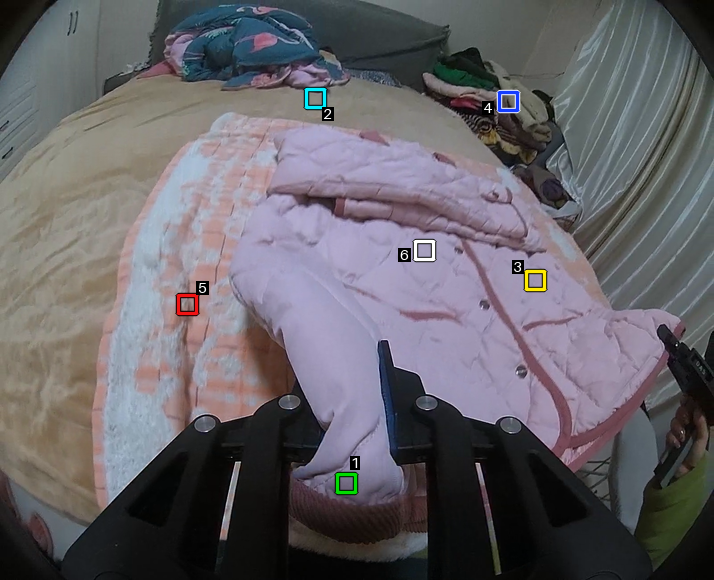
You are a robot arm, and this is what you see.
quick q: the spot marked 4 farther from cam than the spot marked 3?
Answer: yes
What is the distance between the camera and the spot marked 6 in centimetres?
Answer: Depth: 34 cm.
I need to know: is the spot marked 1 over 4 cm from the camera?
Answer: yes
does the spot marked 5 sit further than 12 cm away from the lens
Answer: yes
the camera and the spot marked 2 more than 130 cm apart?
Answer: no
